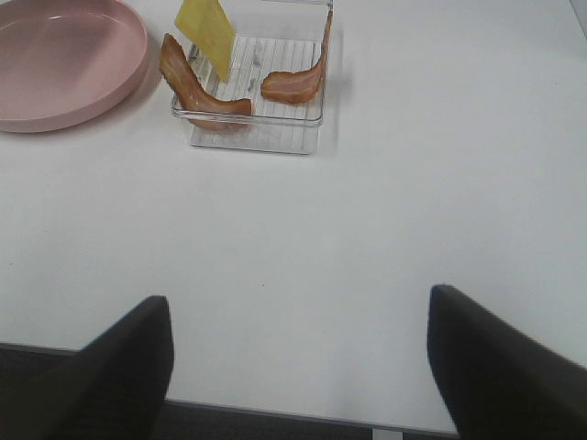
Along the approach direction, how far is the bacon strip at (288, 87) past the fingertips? About 14.5 in
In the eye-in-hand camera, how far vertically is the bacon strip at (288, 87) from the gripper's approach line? Up: 0.7 in
